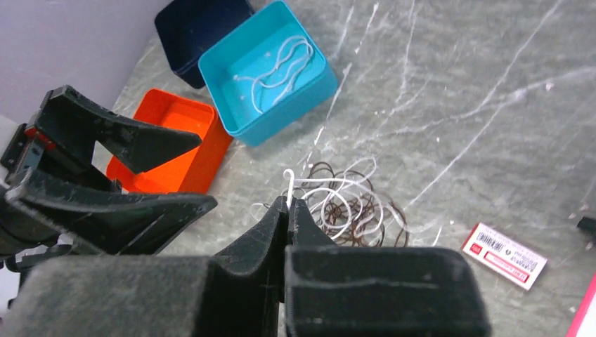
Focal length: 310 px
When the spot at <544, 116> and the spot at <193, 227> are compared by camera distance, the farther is the spot at <193, 227>.
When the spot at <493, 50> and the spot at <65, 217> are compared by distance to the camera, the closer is the spot at <65, 217>.
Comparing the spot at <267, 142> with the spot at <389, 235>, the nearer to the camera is the spot at <389, 235>.
